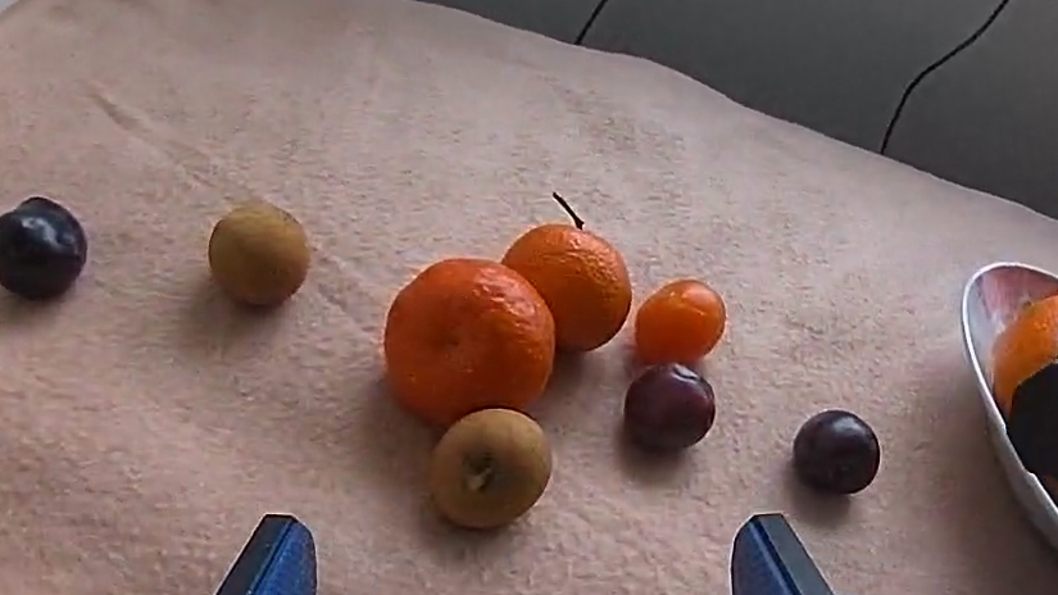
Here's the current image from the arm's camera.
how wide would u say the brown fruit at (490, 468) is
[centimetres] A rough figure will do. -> 3 cm.
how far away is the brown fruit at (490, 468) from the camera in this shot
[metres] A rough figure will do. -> 0.17 m.
